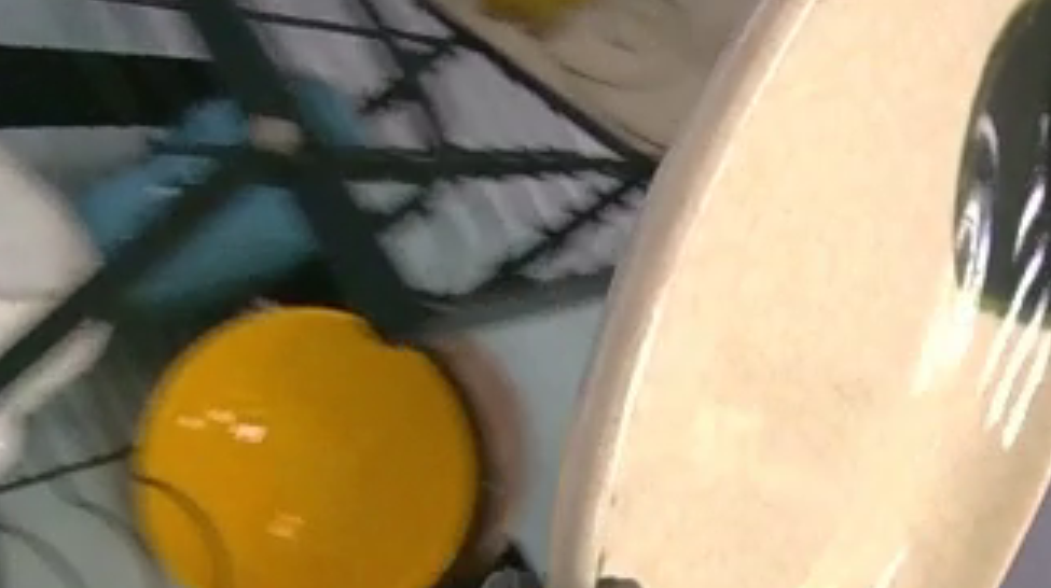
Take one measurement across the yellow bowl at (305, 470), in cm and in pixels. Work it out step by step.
Physical size ≈ 13.1 cm
Edges: (157, 393), (455, 556)
Size in pixels = √((455 − 157)² + (556 − 393)²) = 340 px
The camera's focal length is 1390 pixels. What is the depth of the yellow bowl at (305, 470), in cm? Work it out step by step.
Distance = focal length × physical size ÷ size in pixels = 1390 × 13.1 ÷ 340 = 53.6 cm
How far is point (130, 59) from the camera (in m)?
0.578
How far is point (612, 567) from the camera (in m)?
0.160
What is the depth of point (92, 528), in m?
0.504
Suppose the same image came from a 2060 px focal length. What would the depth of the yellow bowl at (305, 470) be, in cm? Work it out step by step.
Distance = focal length × physical size ÷ size in pixels = 2060 × 13.1 ÷ 340 = 79.4 cm
